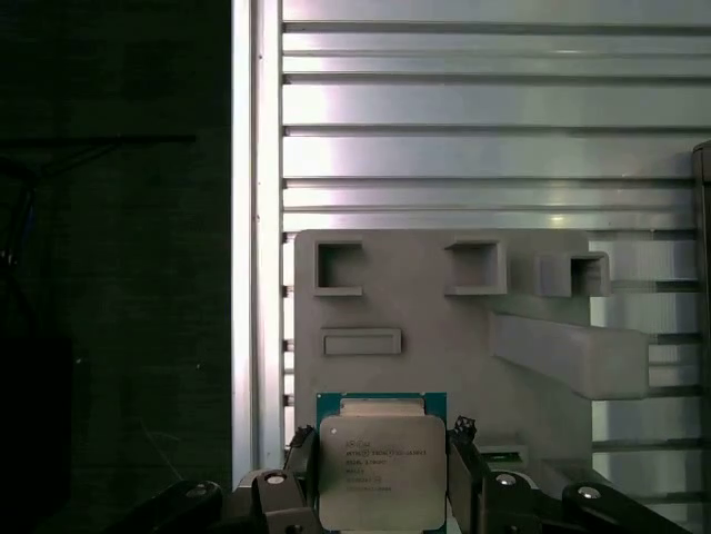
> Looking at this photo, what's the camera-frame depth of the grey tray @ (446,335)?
12.6in
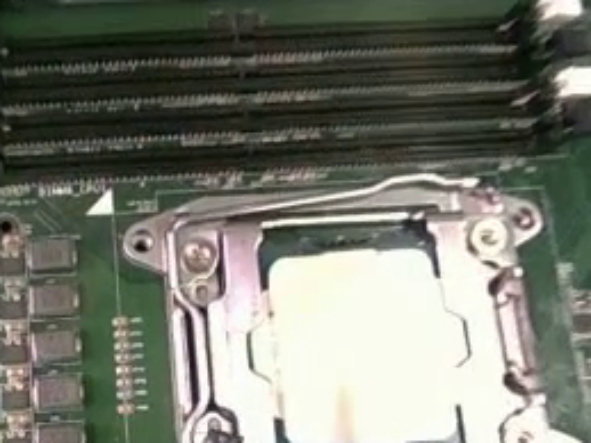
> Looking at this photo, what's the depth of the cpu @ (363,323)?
8.6in
